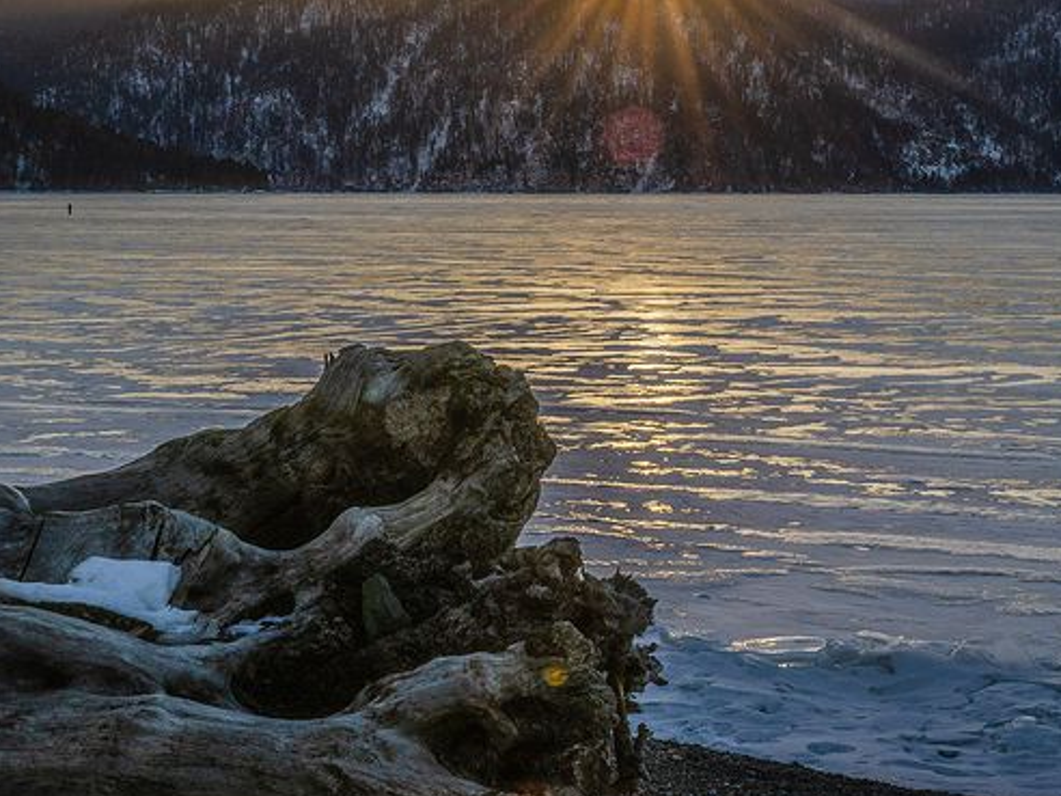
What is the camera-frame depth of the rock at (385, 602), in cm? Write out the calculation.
Edge pixels: (367, 577), (395, 633)
True size parallel to the image plane ≈ 22.5 cm
Apparent size = √((395 - 367)² + (633 - 577)²) = 63 px
Focal length ≈ 1680 px
Depth = focal length · true size / apparent size = 1680 · 22.5 / 63 = 600.0 cm
